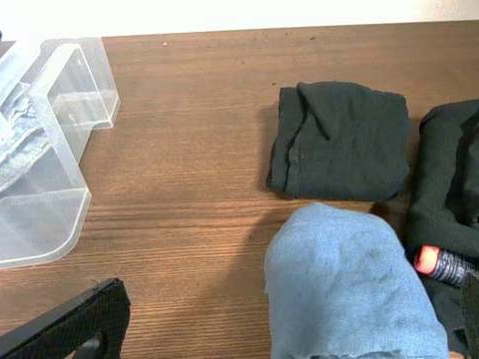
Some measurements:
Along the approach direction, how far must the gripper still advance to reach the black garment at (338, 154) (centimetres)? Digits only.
18.8
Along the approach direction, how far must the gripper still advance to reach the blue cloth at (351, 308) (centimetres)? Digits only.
4.3
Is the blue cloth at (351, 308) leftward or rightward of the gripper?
right
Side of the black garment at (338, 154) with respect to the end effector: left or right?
right
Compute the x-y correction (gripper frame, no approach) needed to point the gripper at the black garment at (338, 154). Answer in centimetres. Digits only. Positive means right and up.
4.7, -2.5
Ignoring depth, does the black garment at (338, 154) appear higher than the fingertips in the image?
yes
